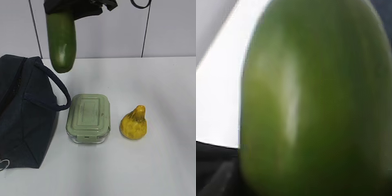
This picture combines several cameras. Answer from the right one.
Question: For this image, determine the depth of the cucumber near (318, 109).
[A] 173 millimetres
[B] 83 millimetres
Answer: [B] 83 millimetres

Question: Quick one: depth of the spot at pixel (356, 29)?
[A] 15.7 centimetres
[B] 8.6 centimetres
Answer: [B] 8.6 centimetres

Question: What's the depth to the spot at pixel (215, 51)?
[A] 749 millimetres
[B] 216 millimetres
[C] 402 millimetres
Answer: [A] 749 millimetres

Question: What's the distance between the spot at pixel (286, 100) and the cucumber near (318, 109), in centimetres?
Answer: 0.7 centimetres

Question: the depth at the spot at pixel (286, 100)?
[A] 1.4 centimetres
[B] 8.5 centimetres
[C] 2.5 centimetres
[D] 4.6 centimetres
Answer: [B] 8.5 centimetres

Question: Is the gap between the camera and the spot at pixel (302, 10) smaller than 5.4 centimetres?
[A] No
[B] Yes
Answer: [A] No

